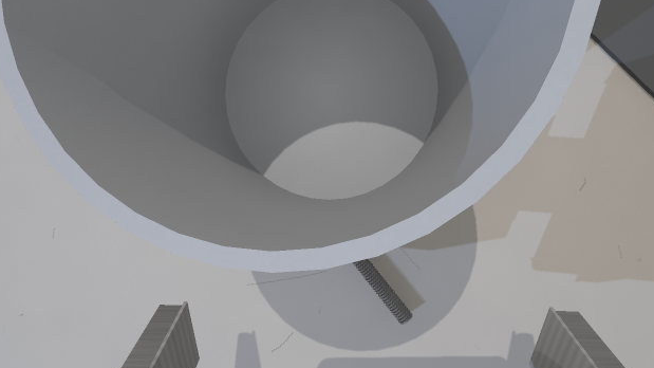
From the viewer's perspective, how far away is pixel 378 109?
5.08 inches

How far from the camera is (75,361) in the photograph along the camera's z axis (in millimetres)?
150

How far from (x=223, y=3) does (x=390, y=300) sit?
11.6cm

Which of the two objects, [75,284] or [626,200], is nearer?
[626,200]

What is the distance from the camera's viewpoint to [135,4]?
80 millimetres

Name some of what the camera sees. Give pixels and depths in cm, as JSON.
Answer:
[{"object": "mug", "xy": [286, 111], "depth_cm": 13.2}, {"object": "bolt", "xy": [384, 291], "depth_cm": 12.9}]

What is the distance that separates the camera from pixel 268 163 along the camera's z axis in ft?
0.439

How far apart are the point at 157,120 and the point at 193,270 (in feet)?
0.258

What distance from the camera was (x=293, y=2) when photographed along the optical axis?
0.131m

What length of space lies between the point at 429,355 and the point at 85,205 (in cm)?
15.2

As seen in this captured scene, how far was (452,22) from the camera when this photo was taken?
0.321 ft

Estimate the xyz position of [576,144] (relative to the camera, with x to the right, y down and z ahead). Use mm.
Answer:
(90, -14, 126)

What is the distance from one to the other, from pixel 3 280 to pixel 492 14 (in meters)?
0.205

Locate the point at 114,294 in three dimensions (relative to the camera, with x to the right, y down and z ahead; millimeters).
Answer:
(-88, 46, 147)

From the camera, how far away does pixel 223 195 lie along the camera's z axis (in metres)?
0.083

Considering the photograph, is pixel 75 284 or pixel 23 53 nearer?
pixel 23 53

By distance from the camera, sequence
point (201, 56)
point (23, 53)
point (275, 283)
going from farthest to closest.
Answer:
1. point (275, 283)
2. point (201, 56)
3. point (23, 53)

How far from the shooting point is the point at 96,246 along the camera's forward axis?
0.147 meters
